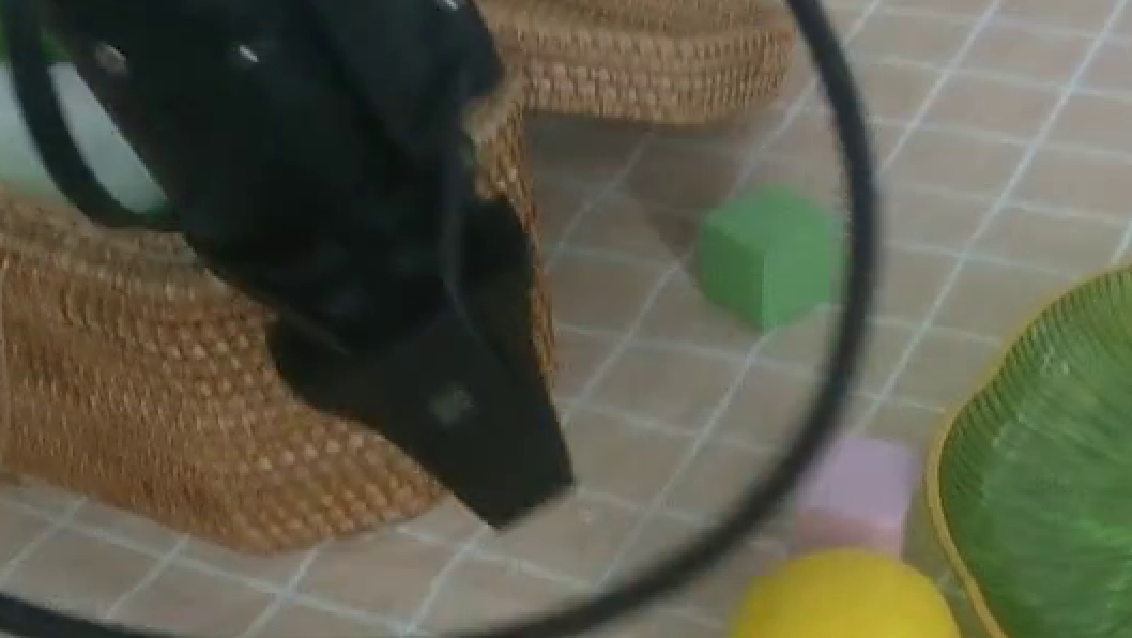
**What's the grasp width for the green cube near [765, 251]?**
approximately 0.051 metres

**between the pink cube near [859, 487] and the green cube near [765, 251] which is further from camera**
the green cube

